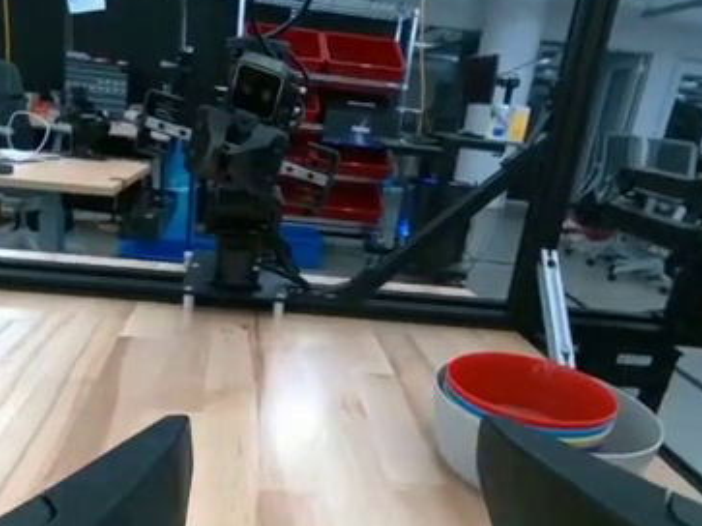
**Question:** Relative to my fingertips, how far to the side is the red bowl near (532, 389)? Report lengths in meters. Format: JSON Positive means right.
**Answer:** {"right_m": 0.188}

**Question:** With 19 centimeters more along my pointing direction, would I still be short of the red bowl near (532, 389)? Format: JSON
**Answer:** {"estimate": true}

